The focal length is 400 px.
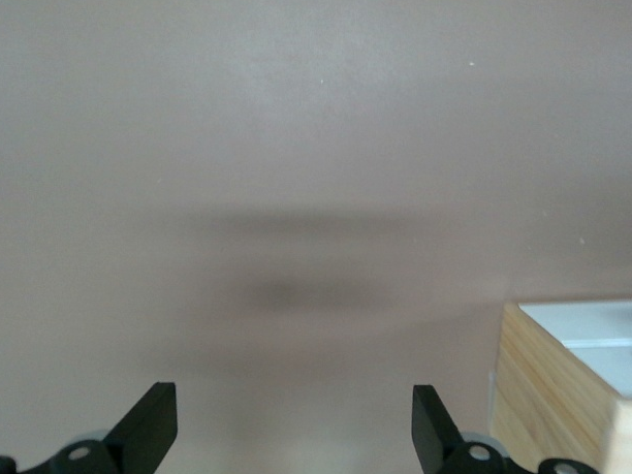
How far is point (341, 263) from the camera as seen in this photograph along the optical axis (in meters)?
0.49

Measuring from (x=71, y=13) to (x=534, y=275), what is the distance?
609 millimetres

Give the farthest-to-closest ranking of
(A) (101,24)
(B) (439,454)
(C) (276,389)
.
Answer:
(C) (276,389) > (A) (101,24) > (B) (439,454)

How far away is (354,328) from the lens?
51.8cm

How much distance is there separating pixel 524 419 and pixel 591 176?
0.30 meters

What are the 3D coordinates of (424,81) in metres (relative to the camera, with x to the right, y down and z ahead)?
(0.121, -0.173, 0.442)

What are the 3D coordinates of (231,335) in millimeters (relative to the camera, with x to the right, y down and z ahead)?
(-109, 127, 516)

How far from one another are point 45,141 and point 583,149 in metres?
0.62

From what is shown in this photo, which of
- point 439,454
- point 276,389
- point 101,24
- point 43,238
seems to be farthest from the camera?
point 276,389

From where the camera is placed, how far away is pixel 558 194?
18.87 inches

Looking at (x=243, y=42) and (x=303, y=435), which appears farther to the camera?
(x=303, y=435)

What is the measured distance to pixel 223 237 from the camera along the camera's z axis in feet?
1.58

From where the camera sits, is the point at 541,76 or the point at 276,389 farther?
the point at 276,389

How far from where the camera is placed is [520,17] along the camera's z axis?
428 mm

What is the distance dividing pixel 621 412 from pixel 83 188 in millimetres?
578

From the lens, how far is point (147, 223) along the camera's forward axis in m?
0.48

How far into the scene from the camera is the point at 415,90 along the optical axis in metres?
0.45

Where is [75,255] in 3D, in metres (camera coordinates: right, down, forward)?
(-0.291, 0.023, 0.485)

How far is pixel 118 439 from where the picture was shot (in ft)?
0.38

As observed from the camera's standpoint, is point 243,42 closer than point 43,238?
Yes

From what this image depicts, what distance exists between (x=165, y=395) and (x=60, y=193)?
42.0cm

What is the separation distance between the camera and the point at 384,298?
509 millimetres

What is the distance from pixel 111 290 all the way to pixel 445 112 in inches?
17.90
